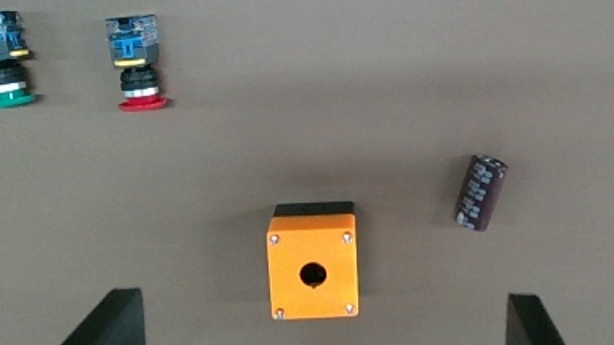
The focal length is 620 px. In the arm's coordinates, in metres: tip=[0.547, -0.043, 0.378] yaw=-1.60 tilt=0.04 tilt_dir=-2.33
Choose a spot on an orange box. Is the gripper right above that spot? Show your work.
Orange box: pixel (312, 261)
Going straight down, the gripper lands at: (342, 90)
Offset right in the picture ≈ -0.027 m
Offset up in the picture ≈ -0.133 m
Picture right, in the arm's axes = (cos(yaw), sin(yaw)) = (cos(-1.60), sin(-1.60)) = (-0.029, -1.000)
Picture up, in the arm's axes = (-sin(yaw), cos(yaw)) = (1.000, -0.029)
Move = offset right × picture right + offset up × picture up = -0.027 × (-0.029, -1.000) + (-0.133) × (1.000, -0.029) = (-0.132, 0.031) m
New position = tip + move = (0.547, -0.043) + (-0.132, 0.031) = (0.415, -0.012) m
Distance to move = √((-0.132)² + 0.031²) = 0.136 m
Lined up (within 0.02 m)? 0.136 ≥ 0.02, so no
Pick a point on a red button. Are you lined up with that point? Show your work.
Red button: pixel (141, 66)
Going straight down, the gripper lands at: (342, 90)
Offset right in the picture ≈ -0.163 m
Offset up in the picture ≈ 0.028 m
Picture right, in the arm's axes = (cos(yaw), sin(yaw)) = (cos(-1.60), sin(-1.60)) = (-0.029, -1.000)
Picture up, in the arm's axes = (-sin(yaw), cos(yaw)) = (1.000, -0.029)
Move = offset right × picture right + offset up × picture up = -0.163 × (-0.029, -1.000) + 0.028 × (1.000, -0.029) = (0.033, 0.162) m
New position = tip + move = (0.547, -0.043) + (0.033, 0.162) = (0.580, 0.119) m
Distance to move = √(0.033² + 0.162²) = 0.165 m
Lined up (within 0.02 m)? 0.165 ≥ 0.02, so no
